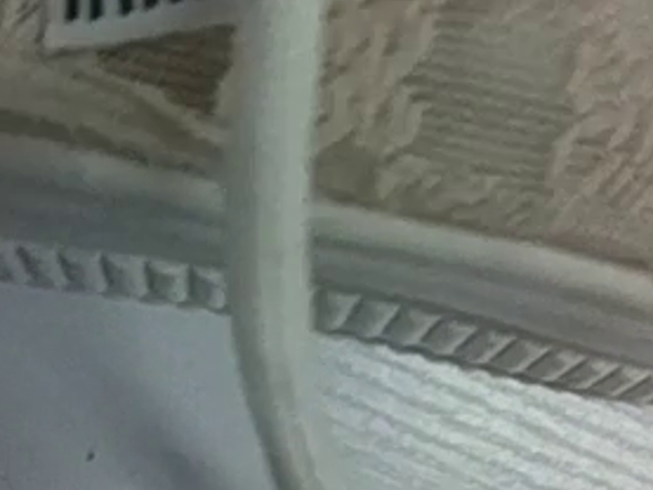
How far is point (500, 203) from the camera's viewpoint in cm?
6.2

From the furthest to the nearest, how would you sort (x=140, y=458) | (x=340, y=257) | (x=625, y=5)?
(x=140, y=458) > (x=340, y=257) > (x=625, y=5)

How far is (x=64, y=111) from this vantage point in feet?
0.20

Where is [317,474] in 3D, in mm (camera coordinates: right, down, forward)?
(-1, 32, 108)

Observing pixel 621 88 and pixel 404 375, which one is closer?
pixel 621 88

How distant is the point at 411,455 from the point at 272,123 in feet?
0.22

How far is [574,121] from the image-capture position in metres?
0.06

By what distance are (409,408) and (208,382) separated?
0.092 ft

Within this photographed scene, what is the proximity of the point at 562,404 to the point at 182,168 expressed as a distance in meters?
0.07

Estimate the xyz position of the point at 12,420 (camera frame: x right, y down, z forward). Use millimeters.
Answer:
(-42, 24, 102)

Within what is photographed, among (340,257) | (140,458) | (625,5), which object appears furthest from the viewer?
(140,458)

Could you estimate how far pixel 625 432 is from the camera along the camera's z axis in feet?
0.38

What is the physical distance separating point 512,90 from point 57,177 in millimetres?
38

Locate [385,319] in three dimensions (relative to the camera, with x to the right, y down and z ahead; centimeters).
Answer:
(0.7, 0.9, 10.1)

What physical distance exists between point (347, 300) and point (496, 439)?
0.113ft

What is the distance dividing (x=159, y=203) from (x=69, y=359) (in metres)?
0.05

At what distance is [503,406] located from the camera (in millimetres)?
113

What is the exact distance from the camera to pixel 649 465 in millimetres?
116

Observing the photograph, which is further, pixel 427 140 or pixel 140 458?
pixel 140 458

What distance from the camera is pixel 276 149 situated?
61 mm

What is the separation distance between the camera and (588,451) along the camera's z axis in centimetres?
11.5

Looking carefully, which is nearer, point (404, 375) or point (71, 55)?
point (71, 55)

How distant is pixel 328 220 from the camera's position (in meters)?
0.07
